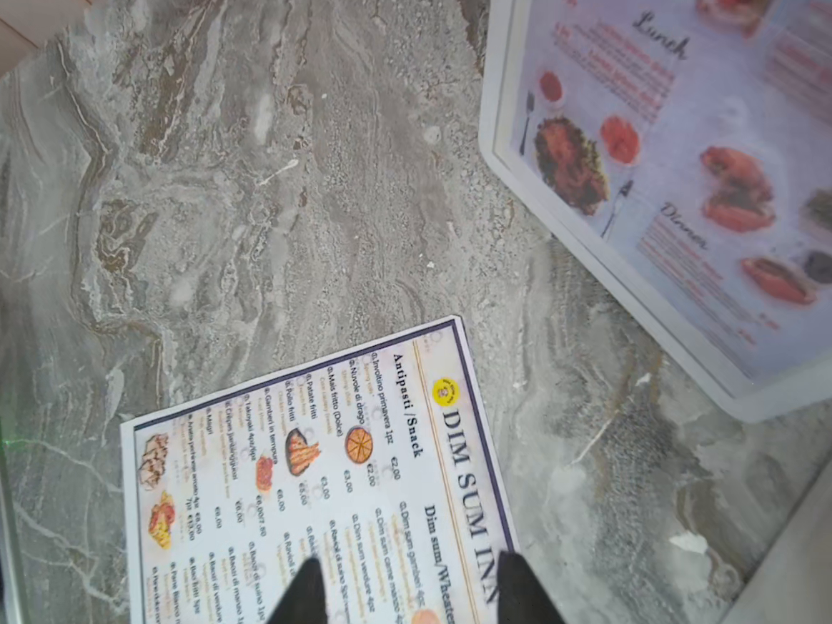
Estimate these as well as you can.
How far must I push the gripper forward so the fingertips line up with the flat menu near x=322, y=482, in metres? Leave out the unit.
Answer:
0.116
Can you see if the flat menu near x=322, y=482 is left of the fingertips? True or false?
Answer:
True.
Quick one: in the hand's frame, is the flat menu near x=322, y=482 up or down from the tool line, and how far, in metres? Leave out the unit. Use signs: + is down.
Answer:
0.090
